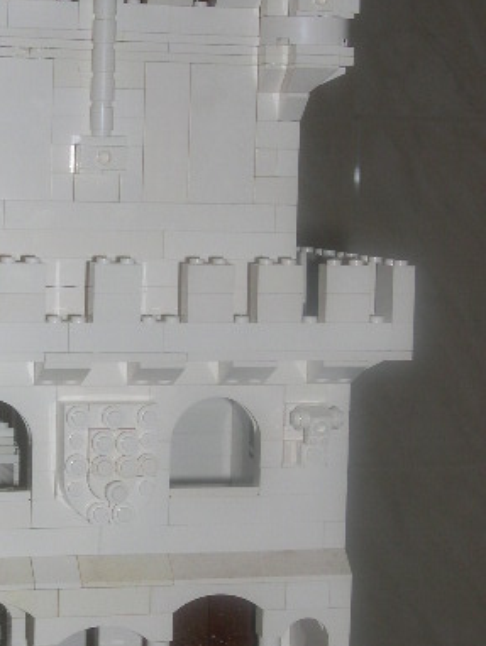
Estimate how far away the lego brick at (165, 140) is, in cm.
66.8
